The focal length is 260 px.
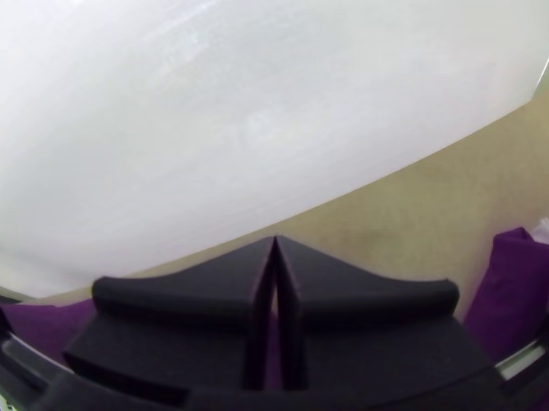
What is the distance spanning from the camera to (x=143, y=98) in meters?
0.196

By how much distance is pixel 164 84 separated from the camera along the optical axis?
0.191 meters

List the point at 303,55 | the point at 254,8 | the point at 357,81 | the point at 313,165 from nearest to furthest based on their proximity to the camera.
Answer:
the point at 254,8 < the point at 303,55 < the point at 357,81 < the point at 313,165

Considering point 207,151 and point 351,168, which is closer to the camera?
point 207,151

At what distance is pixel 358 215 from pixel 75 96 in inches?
10.14

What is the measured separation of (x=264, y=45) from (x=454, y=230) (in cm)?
20.5

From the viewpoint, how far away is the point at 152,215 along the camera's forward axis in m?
0.287

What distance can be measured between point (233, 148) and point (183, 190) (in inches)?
2.92

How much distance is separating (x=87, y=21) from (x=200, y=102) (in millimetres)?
129

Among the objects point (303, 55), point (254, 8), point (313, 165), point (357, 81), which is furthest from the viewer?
point (313, 165)

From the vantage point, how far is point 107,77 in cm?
16.5

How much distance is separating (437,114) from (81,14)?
0.408 metres

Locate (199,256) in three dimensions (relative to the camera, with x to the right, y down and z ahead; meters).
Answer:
(-0.063, 0.044, 0.213)

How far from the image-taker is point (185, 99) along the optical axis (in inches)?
8.29

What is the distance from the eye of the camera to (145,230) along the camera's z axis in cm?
29.3

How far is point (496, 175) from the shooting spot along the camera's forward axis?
0.152 m

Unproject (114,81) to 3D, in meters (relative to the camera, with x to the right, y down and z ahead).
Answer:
(-0.135, -0.100, 0.171)

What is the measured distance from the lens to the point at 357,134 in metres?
0.274

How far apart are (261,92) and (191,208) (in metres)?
0.150

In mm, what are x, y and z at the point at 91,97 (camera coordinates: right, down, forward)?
(-163, -89, 174)

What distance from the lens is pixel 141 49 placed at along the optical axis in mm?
156

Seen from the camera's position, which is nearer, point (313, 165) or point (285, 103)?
point (285, 103)

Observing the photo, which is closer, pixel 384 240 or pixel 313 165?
pixel 384 240
